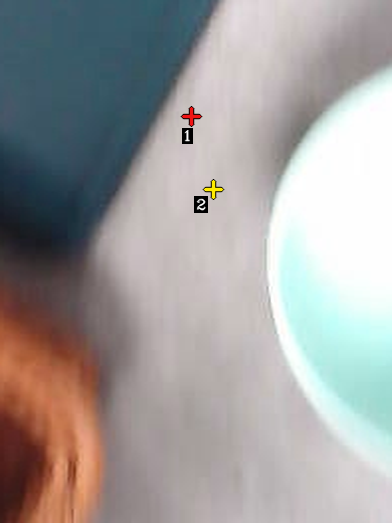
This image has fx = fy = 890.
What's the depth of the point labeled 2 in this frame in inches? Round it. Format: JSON {"value_in": 12}
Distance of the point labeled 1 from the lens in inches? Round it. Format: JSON {"value_in": 12}
